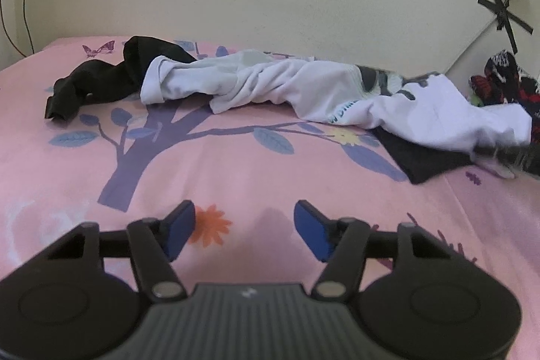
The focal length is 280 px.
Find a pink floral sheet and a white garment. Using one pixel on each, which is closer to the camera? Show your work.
Pink floral sheet: at (23, 177), depth ≈ 15.0 cm
White garment: at (326, 91), depth ≈ 27.0 cm
Compare the depths: 15.0 < 27.0
Closer: pink floral sheet
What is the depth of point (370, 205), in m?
0.19
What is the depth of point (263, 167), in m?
0.21
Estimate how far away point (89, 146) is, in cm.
19.6
